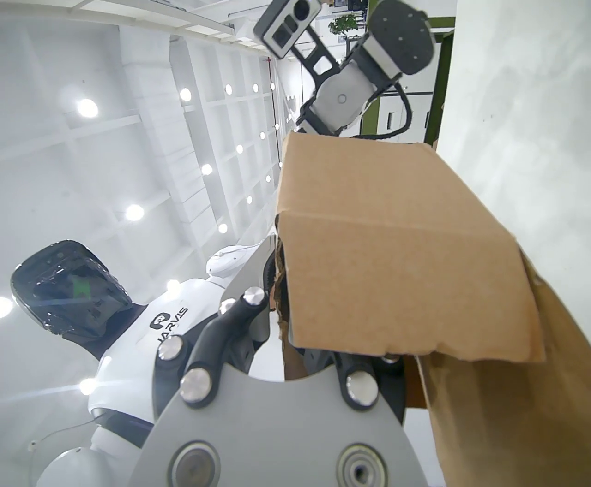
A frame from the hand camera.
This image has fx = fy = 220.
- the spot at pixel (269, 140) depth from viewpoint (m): 6.89
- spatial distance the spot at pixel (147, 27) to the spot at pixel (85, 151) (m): 2.22
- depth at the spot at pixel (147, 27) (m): 3.16
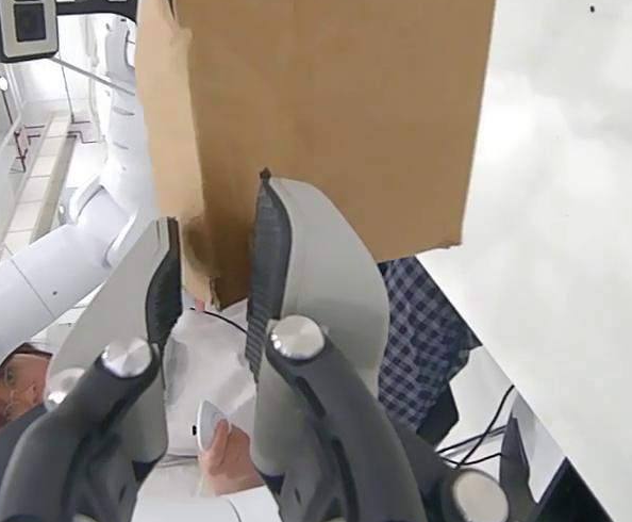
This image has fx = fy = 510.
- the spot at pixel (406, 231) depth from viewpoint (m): 0.17
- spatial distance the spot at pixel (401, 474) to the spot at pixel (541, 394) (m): 0.32
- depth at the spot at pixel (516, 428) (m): 0.85
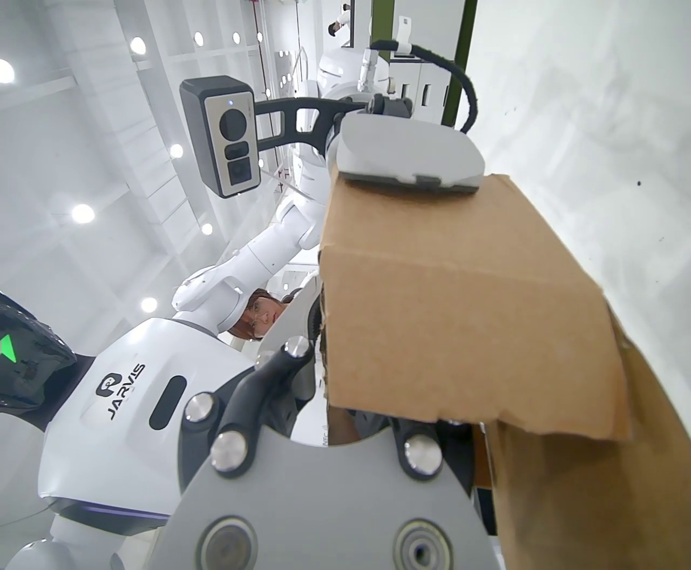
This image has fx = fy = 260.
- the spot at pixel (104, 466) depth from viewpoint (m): 0.27
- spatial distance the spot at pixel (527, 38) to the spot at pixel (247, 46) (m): 7.26
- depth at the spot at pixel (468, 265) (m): 0.06
